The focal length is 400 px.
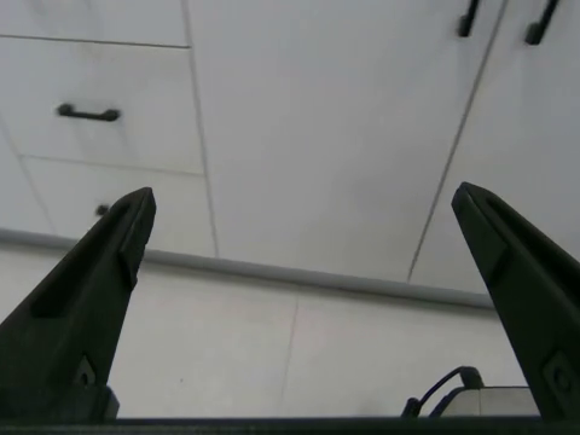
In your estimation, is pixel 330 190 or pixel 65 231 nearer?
pixel 330 190

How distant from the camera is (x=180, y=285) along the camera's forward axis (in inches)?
34.80

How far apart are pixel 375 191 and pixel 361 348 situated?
1.078 ft

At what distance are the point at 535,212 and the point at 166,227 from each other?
65.0cm

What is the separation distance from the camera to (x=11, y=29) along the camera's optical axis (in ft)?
1.894

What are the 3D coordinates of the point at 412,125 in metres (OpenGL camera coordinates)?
(0.176, 0.133, -0.578)

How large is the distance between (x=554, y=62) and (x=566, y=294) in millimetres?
515

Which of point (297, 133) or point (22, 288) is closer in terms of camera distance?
point (297, 133)

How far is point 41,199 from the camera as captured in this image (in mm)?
801

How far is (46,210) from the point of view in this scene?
818mm

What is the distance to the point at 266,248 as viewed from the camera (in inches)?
30.47

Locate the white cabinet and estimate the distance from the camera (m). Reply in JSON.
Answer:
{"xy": [317, 109], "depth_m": 0.577}

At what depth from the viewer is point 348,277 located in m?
0.868

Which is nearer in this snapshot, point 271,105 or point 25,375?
point 25,375

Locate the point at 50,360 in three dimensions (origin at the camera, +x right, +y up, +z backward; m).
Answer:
(-0.042, -0.025, -0.068)

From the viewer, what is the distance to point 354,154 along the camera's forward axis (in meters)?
0.618

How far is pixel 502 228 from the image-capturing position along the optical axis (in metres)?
0.108

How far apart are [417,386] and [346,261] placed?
0.263 meters
